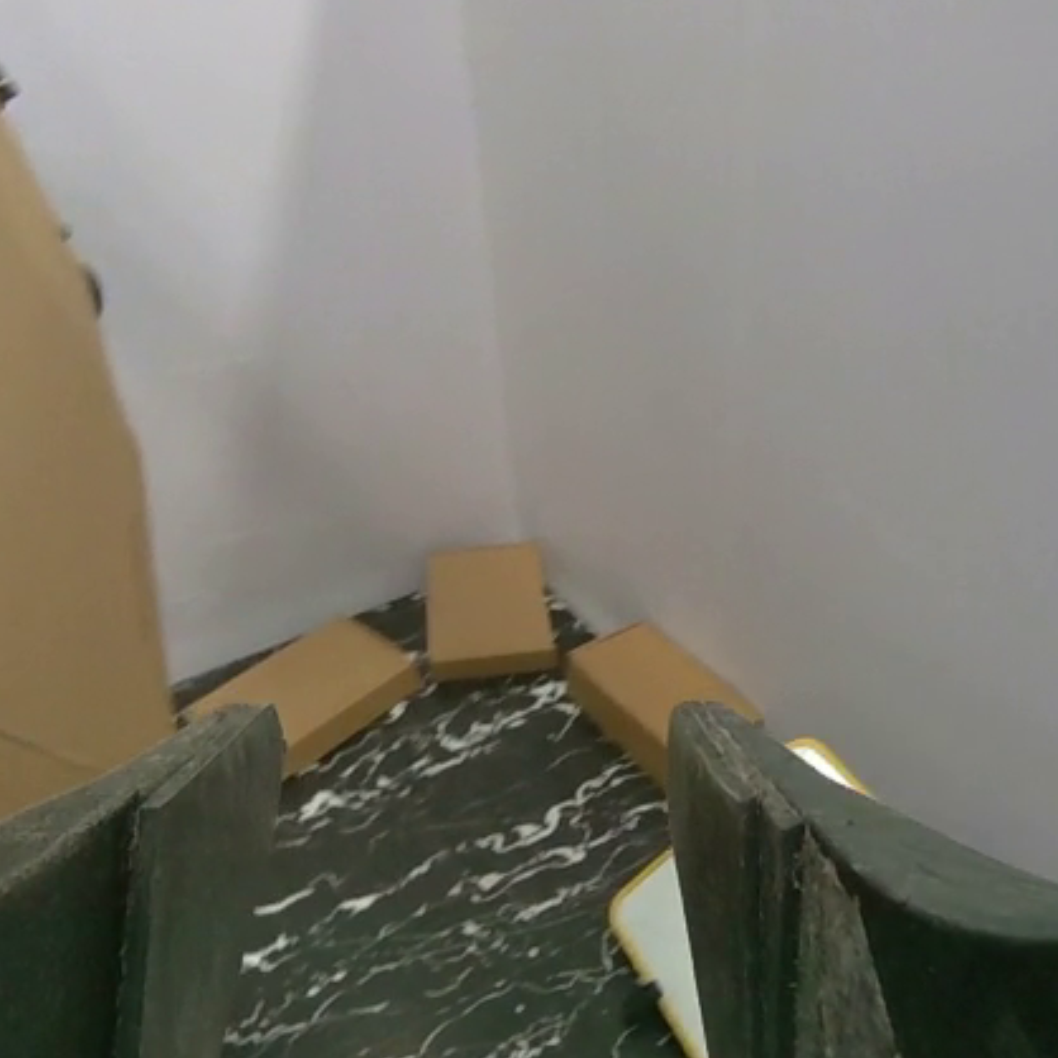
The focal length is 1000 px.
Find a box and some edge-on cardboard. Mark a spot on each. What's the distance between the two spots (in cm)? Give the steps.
Box: at (489, 628), depth: about 107.0 cm
Edge-on cardboard: at (631, 674), depth: about 96.7 cm
Offset in the image plane: about 14.7 cm
Depth offset = 107.0 - 96.7 = 10.3 cm
Straight-line distance = sqrt(offset in the image plane^2 + depth offset^2) = sqrt(14.7^2 + 10.3^2) = 17.9 cm
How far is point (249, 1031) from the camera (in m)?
0.750
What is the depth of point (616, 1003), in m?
0.745
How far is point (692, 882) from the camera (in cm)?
13.2
